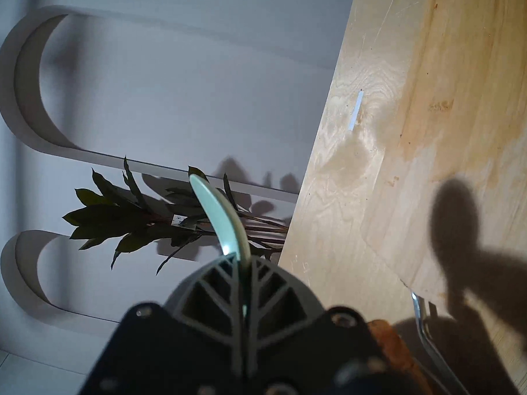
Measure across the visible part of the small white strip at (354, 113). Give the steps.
Physical span ≈ 4.6 cm
Edges: (349, 130), (362, 90)
Span in the image = sqrt((362 - 349)^2 + (130 - 90)^2) = 42 px
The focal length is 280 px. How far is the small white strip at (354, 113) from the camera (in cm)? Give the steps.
Depth = focal length * physical span / span in the image = 280 * 4.6 / 42 = 30.7 cm
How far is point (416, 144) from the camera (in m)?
0.17
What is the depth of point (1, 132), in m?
1.42
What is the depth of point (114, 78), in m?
1.56
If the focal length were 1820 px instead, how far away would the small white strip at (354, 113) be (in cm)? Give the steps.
Depth = focal length * physical span / span in the image = 1820 * 4.6 / 42 = 199.3 cm
